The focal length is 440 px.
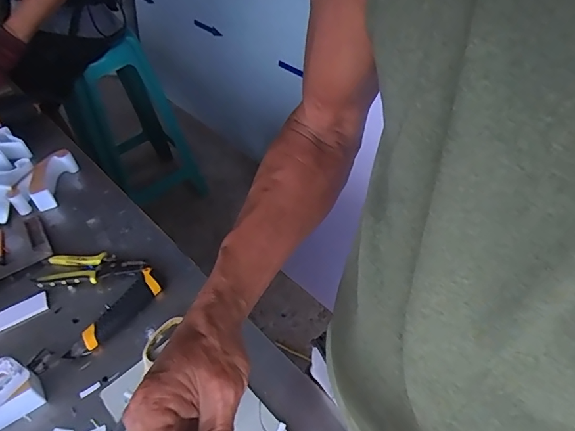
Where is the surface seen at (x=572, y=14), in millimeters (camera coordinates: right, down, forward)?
(100, -71, 156)

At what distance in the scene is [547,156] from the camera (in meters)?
0.184

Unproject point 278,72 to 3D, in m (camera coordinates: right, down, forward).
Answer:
(-0.040, -0.612, 1.863)

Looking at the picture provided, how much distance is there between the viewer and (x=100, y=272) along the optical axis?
65.1cm

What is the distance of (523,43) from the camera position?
17.4 cm

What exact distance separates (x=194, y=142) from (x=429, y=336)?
1693 millimetres

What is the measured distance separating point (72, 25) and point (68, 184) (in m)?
0.633

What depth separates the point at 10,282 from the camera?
2.156 feet

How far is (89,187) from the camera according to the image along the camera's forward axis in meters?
0.828

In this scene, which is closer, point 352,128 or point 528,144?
point 528,144

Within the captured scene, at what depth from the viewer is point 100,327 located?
1.926 feet

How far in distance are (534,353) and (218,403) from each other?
0.183 metres

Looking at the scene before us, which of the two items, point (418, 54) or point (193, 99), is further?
point (193, 99)

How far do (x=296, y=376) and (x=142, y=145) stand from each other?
1637 millimetres

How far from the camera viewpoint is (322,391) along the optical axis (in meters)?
0.527

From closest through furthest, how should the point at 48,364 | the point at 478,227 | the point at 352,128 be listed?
the point at 478,227 → the point at 352,128 → the point at 48,364

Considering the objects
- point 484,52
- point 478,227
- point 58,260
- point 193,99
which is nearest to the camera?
point 484,52

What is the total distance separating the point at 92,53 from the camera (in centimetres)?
125.9

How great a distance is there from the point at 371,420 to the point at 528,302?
0.163 m

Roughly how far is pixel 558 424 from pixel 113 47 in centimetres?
144.9

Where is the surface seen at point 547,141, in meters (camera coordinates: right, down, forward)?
(0.107, -0.030, 0.181)

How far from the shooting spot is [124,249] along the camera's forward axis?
688 millimetres

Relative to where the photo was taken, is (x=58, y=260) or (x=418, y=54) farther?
(x=58, y=260)
